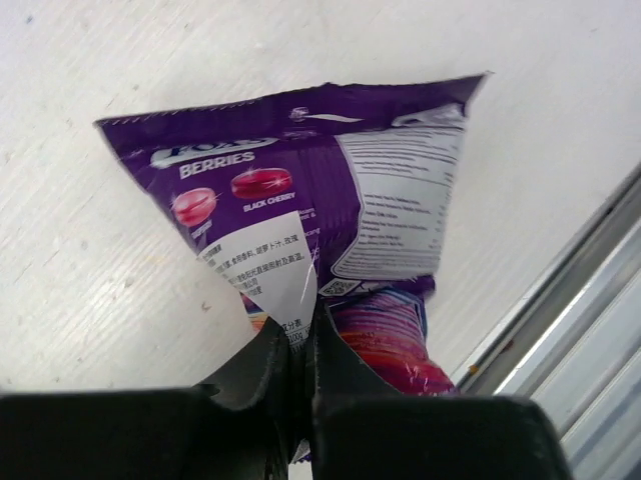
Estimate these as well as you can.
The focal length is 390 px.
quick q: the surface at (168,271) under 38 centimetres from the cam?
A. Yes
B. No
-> A
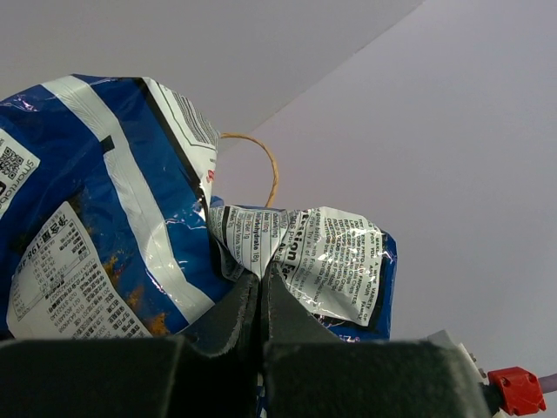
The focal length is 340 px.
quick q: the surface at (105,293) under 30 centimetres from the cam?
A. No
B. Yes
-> B
